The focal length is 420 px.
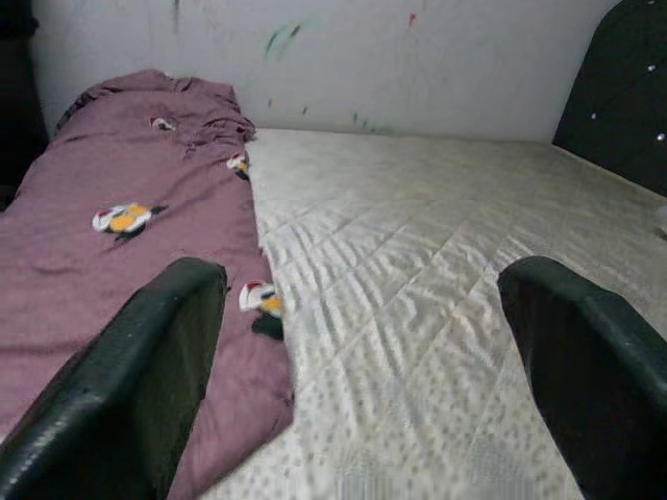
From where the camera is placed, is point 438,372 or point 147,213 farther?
point 147,213

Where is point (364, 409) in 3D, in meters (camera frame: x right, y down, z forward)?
(0.033, 0.185, 0.473)

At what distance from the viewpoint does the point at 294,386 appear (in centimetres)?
48.8

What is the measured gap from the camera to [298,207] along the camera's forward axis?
0.89m

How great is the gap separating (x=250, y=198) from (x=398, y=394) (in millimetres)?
532

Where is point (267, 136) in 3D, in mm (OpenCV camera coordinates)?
(-204, -328, 1277)

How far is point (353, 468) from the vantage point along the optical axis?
0.41 meters

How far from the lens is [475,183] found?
3.783 ft

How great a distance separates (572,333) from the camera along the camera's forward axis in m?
0.07

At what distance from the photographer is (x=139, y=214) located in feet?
2.45

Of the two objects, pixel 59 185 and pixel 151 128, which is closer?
pixel 59 185

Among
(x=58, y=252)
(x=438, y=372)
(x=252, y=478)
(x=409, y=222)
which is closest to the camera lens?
(x=252, y=478)

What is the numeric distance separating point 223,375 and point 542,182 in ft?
3.67

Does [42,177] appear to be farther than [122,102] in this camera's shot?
No

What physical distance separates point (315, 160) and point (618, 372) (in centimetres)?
112.1

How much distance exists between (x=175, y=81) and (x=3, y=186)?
517mm

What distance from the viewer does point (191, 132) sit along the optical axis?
1070mm

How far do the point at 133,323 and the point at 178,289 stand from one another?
12mm

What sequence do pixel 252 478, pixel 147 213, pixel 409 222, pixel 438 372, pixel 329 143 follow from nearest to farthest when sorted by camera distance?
pixel 252 478 < pixel 438 372 < pixel 147 213 < pixel 409 222 < pixel 329 143

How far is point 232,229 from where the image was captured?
2.420 feet

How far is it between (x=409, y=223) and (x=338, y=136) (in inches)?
23.38

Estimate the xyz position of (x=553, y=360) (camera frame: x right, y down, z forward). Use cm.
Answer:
(4.3, 2.2, 8.2)

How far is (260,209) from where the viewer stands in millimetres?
863
